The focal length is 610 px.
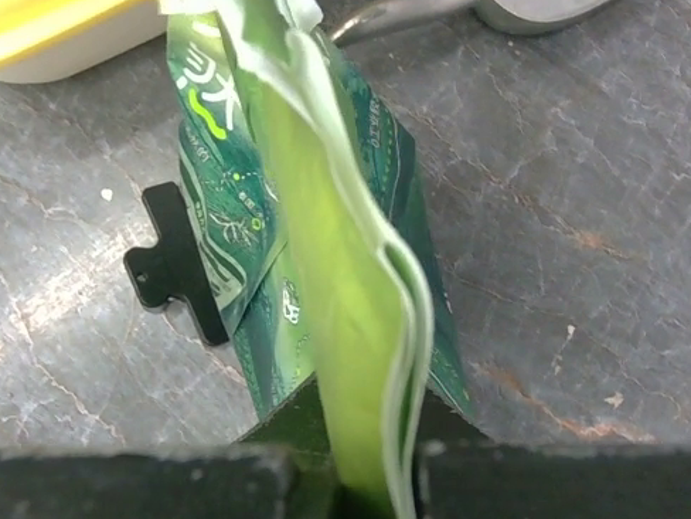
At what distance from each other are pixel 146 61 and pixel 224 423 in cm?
22.6

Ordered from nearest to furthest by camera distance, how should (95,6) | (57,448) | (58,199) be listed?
(95,6) → (57,448) → (58,199)

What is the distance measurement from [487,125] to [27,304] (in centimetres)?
29.5

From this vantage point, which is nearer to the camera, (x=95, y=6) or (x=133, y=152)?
(x=95, y=6)

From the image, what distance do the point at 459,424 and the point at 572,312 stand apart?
30.1 cm

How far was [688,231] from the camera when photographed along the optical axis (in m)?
0.37

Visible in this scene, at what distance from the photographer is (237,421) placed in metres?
0.35

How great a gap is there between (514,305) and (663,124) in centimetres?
15.4

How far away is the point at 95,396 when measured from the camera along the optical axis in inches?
13.89

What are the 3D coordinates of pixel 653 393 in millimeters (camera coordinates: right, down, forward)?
(184, 80, 352)

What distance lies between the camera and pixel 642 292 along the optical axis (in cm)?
36.2

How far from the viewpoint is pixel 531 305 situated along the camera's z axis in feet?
1.18

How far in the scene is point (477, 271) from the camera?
1.195 ft

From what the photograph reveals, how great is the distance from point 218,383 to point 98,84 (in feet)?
0.65

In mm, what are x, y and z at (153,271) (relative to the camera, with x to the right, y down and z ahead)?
(-109, 7, 353)

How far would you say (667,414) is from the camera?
1.150 ft

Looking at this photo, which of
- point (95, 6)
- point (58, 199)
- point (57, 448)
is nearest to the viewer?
point (95, 6)

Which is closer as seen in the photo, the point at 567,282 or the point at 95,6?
the point at 95,6

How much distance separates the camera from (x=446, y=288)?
0.36m

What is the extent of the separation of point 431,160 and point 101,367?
229 mm

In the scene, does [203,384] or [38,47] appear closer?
[38,47]

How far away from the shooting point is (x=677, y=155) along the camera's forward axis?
37.6 centimetres

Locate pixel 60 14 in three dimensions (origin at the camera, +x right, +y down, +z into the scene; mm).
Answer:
(-136, -117, 299)
